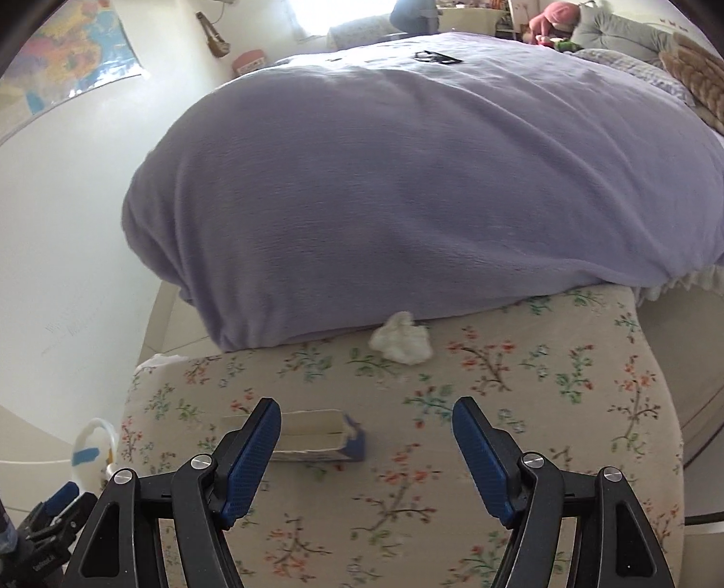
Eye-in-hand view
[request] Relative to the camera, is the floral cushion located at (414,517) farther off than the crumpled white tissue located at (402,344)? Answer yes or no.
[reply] No.
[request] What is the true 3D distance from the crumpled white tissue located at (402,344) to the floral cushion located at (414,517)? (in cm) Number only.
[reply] 12.8
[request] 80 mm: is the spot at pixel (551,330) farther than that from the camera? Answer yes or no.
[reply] Yes.
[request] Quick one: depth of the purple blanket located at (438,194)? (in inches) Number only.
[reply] 7.4
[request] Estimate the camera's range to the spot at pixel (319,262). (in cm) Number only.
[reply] 20.3
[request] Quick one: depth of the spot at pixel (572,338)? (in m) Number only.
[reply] 0.197
